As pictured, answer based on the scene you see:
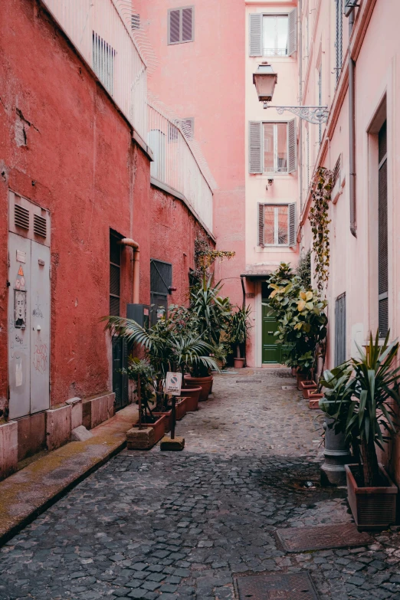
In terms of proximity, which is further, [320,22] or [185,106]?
[185,106]

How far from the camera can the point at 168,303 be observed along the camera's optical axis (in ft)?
40.7

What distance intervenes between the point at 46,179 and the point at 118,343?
340cm

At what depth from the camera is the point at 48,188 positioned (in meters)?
6.10

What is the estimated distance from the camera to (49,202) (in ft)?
20.1

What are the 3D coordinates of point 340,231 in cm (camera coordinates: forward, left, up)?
(838, -211, 103)

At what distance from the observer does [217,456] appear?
6285 millimetres

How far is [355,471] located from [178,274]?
905 cm

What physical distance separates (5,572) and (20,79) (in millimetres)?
4354

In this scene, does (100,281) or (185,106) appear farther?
(185,106)

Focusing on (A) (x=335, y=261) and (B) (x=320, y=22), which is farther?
(B) (x=320, y=22)

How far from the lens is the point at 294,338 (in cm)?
1149

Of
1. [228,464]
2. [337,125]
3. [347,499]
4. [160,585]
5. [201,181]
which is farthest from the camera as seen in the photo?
[201,181]

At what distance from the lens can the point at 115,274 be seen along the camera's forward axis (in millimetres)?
9008

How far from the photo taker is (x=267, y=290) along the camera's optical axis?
18609mm

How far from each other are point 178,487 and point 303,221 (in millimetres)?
11390

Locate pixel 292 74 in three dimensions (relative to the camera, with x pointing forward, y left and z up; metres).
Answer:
(18.52, -3.06, 7.47)

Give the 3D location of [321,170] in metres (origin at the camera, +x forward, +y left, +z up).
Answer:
(9.81, -2.13, 2.28)

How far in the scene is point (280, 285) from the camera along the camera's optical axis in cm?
1309

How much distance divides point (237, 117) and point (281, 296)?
30.5 feet

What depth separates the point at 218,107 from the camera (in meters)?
19.0

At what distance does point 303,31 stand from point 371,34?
36.3ft

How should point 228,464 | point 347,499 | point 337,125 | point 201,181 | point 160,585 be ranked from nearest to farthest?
1. point 160,585
2. point 347,499
3. point 228,464
4. point 337,125
5. point 201,181
